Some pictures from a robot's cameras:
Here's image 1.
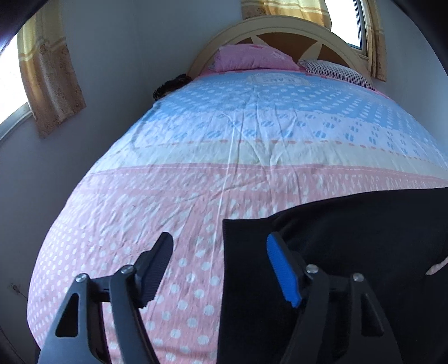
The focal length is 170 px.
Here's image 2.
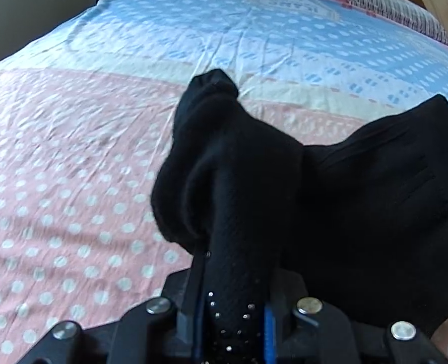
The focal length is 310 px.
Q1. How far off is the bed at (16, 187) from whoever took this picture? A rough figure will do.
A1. roughly 23 centimeters

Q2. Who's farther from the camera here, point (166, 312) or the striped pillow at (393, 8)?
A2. the striped pillow at (393, 8)

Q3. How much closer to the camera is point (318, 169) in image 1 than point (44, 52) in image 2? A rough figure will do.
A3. 19 centimeters

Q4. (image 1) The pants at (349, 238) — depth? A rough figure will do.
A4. roughly 14 centimeters

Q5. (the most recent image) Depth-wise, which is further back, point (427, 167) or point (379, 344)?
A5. point (427, 167)

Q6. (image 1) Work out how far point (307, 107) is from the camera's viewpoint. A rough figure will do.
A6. roughly 40 centimeters

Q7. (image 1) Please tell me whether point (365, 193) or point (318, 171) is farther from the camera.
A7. point (318, 171)

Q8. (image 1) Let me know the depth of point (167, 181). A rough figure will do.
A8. roughly 25 centimeters

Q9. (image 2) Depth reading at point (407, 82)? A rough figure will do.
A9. roughly 54 centimeters

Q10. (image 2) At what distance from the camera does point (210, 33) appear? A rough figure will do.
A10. roughly 55 centimeters

